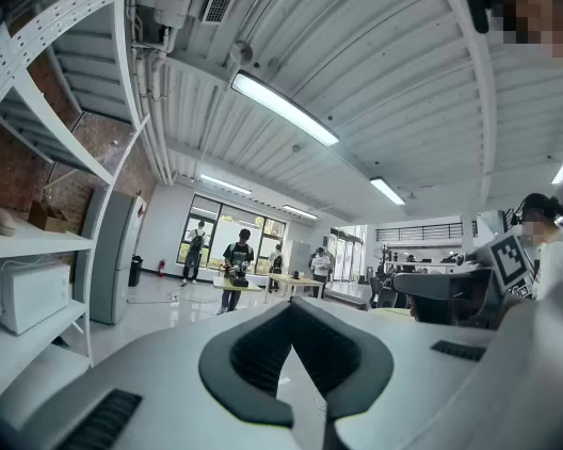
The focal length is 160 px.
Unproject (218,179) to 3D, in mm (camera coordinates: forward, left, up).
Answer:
(3166, 1321, 936)

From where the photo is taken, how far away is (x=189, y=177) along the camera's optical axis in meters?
4.224

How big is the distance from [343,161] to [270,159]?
1.333 metres

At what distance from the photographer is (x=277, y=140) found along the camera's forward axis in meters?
2.258

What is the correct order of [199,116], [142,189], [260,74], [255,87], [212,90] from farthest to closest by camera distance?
[142,189]
[199,116]
[212,90]
[260,74]
[255,87]

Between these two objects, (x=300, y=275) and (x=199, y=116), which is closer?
(x=199, y=116)

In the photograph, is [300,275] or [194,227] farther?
[194,227]

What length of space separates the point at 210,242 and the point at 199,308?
101.04 inches

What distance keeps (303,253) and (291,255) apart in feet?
1.770

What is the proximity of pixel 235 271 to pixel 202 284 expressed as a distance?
7.774 ft

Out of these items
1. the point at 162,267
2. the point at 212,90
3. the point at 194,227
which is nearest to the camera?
the point at 212,90

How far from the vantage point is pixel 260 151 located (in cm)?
261.2

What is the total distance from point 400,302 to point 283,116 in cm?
321.3

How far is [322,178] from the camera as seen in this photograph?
310.9 cm

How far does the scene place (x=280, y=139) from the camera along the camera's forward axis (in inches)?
87.40

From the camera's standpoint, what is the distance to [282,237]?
235.49 inches

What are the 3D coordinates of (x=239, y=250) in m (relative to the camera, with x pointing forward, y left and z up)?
(2.580, 0.687, -0.411)

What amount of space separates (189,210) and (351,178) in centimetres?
433.6

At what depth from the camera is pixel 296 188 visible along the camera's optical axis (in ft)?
12.371

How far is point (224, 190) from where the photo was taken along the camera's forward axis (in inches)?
188.48

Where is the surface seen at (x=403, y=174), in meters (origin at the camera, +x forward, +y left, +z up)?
(2.278, -2.090, 0.864)

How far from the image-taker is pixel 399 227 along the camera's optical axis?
453.9 cm

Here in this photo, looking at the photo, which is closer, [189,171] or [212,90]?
[212,90]
